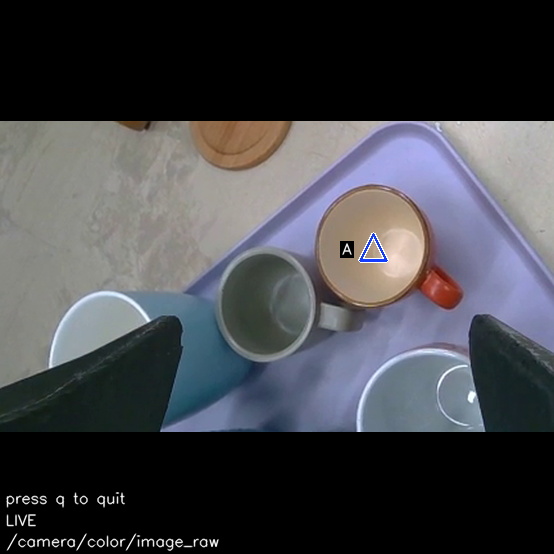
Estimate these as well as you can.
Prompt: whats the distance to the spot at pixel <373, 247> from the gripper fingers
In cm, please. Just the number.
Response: 16.3

